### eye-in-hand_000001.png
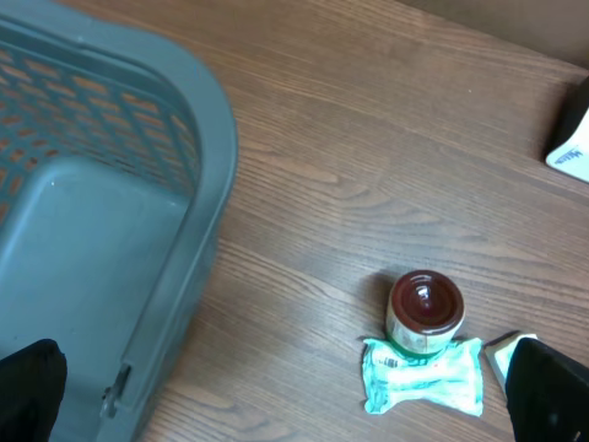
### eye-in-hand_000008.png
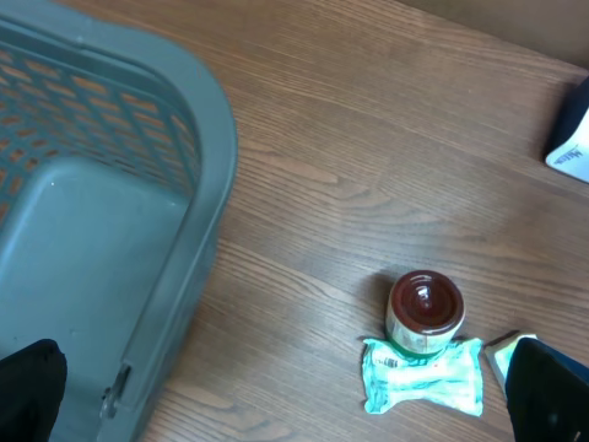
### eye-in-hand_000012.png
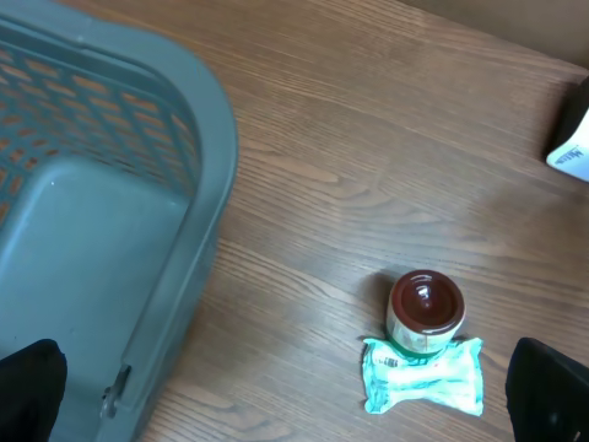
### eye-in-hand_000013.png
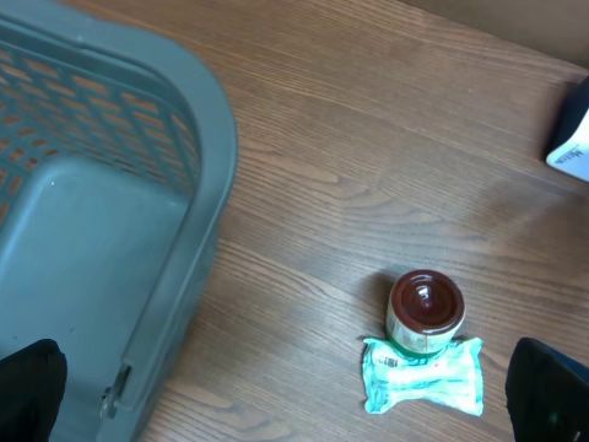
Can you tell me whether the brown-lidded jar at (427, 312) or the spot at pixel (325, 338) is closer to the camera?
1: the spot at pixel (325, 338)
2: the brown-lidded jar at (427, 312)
2
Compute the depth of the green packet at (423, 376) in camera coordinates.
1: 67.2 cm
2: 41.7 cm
2
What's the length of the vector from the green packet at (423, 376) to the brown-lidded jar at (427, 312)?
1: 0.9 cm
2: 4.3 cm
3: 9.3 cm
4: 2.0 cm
3
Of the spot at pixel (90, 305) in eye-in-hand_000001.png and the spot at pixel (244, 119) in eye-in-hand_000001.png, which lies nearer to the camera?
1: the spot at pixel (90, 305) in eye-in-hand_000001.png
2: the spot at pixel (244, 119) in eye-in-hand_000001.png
1
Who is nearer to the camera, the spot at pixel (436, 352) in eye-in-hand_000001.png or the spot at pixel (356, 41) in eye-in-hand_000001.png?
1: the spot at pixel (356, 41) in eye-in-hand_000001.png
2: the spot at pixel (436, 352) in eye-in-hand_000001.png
2
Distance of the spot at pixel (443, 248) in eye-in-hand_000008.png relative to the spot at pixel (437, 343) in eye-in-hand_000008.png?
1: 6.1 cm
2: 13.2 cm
2
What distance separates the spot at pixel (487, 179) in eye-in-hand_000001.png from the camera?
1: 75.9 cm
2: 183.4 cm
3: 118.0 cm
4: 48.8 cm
4
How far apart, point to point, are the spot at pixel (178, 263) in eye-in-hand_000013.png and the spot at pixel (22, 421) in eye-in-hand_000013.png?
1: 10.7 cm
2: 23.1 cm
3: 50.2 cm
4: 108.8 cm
1
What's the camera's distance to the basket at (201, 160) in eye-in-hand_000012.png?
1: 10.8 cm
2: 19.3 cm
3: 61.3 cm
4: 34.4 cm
2
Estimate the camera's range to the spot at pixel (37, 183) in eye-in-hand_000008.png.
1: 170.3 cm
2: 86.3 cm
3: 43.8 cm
3
